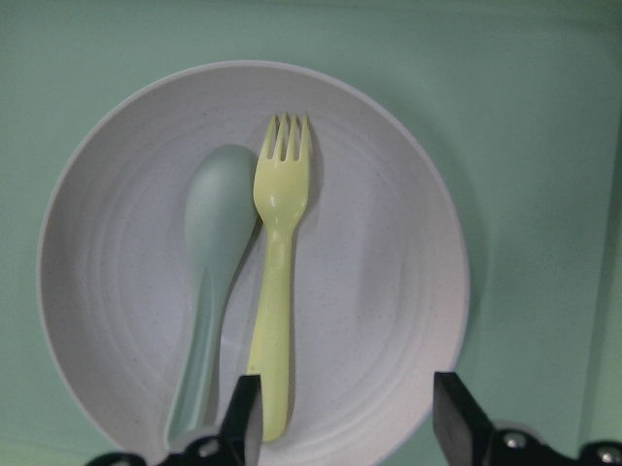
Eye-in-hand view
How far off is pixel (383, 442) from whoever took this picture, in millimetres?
199 mm from the camera.
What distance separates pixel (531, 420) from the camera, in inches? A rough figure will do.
Approximately 8 in.
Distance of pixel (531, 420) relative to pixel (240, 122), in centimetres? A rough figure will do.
My estimate is 20 cm.
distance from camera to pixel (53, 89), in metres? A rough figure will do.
It's 0.24 m away.
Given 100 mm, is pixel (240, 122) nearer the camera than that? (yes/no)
No
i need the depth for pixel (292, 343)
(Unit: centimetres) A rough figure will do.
It's roughly 22 cm from the lens.
